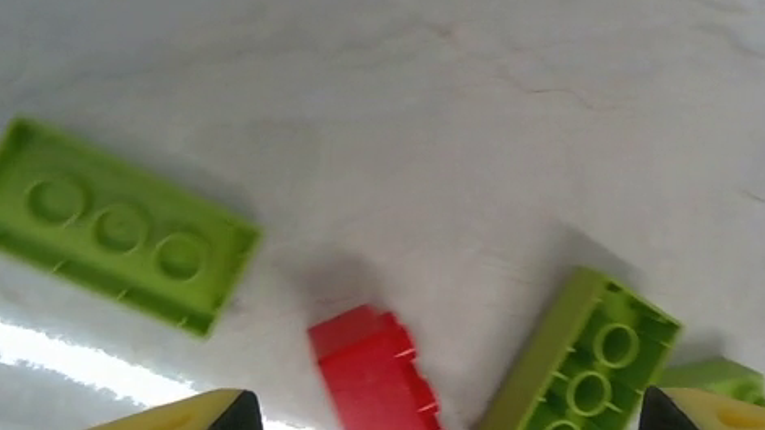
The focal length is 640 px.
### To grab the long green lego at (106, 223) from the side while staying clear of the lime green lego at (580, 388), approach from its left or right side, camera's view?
left

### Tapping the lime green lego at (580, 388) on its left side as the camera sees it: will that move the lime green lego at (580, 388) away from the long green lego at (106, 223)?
yes

